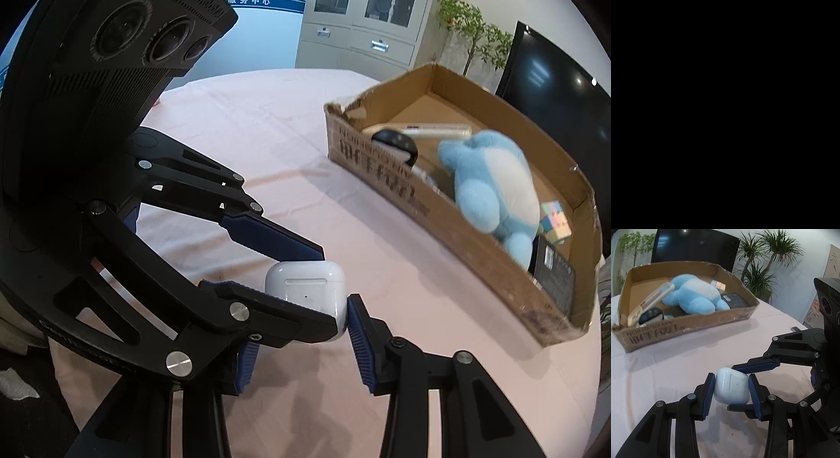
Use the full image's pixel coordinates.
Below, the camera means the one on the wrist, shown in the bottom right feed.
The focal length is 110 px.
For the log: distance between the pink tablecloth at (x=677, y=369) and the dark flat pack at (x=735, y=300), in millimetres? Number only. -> 291
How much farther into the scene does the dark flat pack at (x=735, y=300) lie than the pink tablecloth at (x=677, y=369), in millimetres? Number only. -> 174
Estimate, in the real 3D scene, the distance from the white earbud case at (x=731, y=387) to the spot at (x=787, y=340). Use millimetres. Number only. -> 90
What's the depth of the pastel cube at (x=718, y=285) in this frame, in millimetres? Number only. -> 355
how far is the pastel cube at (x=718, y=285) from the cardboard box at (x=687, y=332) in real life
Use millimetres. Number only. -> 217
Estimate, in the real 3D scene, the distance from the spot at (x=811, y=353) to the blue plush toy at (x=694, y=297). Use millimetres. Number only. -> 233
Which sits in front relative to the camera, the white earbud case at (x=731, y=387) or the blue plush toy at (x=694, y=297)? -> white earbud case
